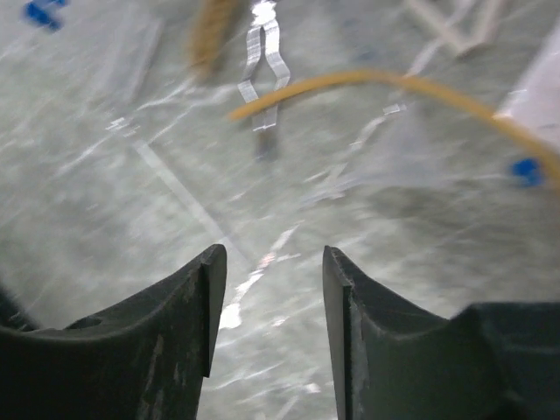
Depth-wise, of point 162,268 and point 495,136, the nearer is point 495,136.
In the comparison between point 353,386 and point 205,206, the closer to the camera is point 353,386.
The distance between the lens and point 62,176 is 34.0 cm.
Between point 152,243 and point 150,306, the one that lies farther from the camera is point 152,243.
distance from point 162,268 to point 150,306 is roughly 23.3 cm
